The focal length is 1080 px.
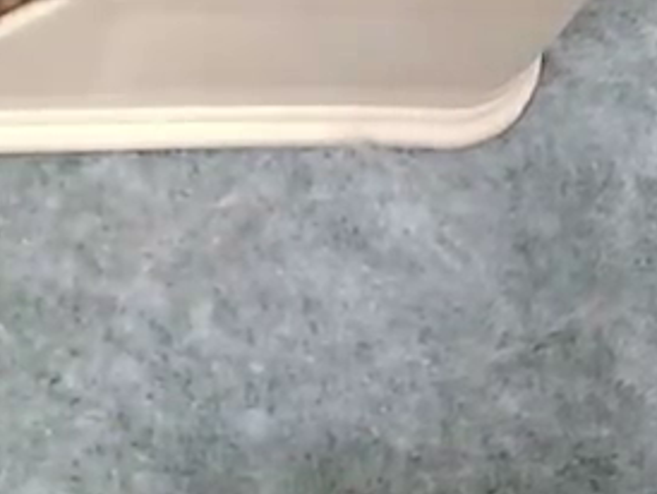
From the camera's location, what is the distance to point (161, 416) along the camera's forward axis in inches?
5.84

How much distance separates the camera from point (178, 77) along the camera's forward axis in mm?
148

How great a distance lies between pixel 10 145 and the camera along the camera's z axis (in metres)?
0.153

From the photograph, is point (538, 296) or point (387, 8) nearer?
point (387, 8)

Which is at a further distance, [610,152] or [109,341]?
[610,152]

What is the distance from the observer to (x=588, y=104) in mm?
181

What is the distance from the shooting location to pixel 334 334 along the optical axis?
0.518 ft

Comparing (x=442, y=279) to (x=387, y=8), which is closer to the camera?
(x=387, y=8)

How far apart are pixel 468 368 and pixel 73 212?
62 mm

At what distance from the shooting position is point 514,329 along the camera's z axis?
0.540 feet

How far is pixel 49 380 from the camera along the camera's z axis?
0.481 feet

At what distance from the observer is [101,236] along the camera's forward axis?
155 millimetres

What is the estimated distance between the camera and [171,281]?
15.5 cm

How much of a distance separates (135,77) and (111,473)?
0.053 meters

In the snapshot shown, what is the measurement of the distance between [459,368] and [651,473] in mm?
34

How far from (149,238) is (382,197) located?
0.118 feet

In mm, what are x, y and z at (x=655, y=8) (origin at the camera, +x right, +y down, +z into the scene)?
(55, -40, 191)

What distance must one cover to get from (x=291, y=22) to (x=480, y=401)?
0.061 meters

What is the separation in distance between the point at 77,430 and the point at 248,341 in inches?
1.07

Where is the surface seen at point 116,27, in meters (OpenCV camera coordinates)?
(-0.026, -0.026, 0.134)

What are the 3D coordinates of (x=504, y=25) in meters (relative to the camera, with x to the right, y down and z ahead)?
(0.023, -0.029, 0.146)
